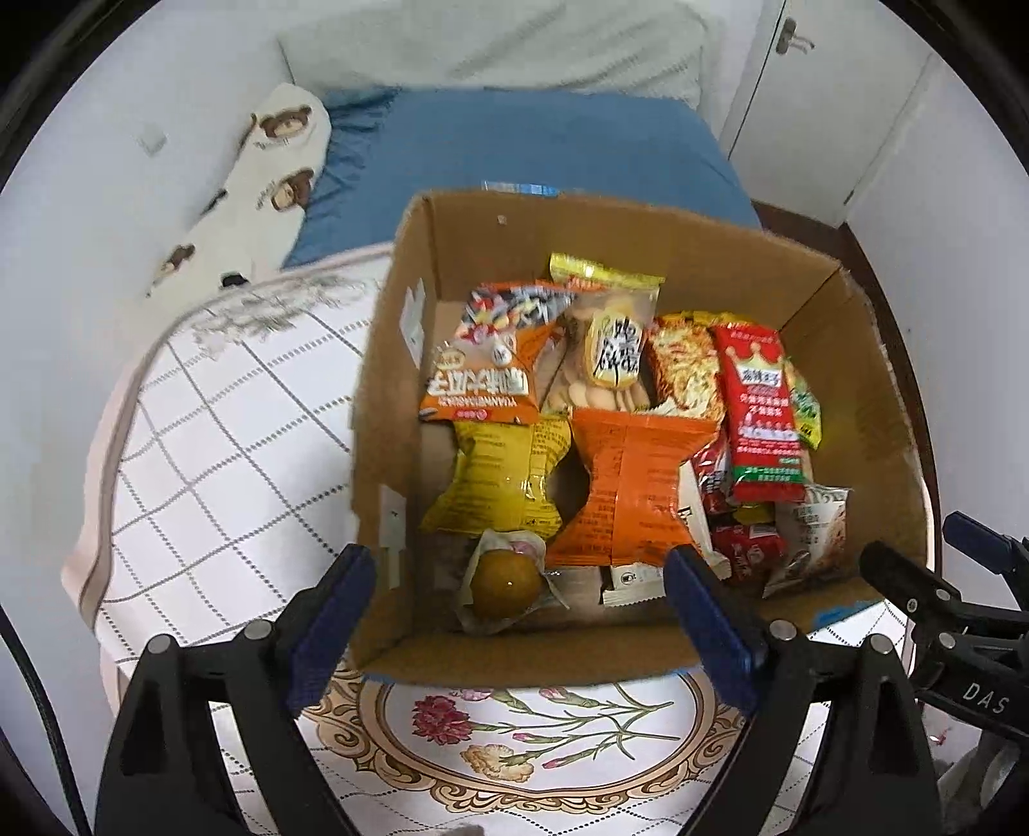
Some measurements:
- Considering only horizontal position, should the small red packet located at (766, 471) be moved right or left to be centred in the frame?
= left
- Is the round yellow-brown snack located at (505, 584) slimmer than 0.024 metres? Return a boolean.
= False
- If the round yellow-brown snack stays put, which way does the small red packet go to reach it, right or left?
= left
